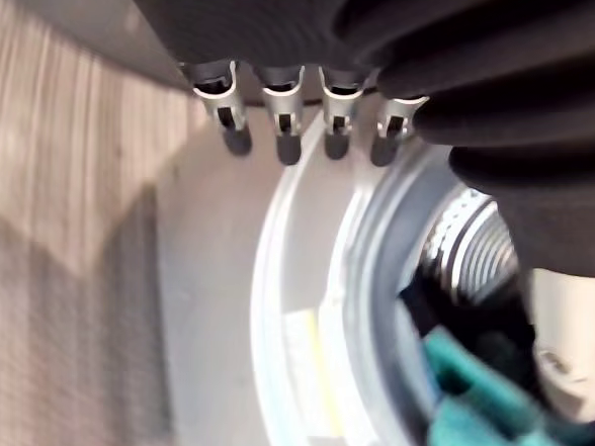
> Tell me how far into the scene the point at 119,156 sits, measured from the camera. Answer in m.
0.409
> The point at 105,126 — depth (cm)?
40.8
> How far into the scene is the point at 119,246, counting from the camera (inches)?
15.1
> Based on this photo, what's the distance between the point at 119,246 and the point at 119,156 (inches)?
4.7
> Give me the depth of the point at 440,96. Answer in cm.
7.1
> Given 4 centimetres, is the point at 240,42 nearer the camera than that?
No
